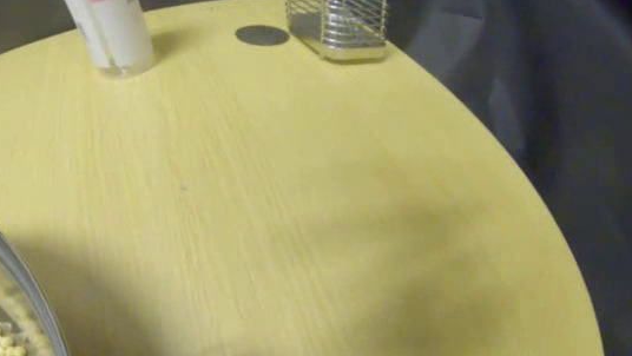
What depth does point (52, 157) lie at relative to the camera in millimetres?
233

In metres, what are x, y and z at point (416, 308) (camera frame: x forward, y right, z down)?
(0.197, 0.062, 0.075)

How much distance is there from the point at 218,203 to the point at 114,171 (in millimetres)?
79

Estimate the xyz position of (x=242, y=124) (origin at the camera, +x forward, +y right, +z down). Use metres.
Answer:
(0.275, -0.051, -0.045)

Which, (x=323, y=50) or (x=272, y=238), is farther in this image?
(x=323, y=50)

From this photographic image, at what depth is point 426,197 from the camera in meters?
0.253

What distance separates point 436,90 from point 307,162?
0.611 feet

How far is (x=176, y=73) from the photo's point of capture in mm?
317

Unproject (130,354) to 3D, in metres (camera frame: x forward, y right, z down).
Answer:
(0.149, -0.086, 0.098)

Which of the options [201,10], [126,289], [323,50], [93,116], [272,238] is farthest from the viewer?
[201,10]

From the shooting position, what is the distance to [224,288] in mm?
185

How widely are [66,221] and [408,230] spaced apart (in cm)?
21.5

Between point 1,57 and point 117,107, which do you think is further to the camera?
point 1,57

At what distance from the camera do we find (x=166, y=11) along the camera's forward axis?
1.404 ft

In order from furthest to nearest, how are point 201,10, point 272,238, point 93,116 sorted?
point 201,10
point 93,116
point 272,238

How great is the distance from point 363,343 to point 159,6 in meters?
0.484

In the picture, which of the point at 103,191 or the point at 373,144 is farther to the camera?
the point at 373,144

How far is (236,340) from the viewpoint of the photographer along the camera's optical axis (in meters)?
0.166

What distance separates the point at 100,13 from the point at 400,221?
0.924ft

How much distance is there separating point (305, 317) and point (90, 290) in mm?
119

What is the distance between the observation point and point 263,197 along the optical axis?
23.0 cm

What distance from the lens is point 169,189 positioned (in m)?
0.224

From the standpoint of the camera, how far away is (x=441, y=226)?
0.784 ft
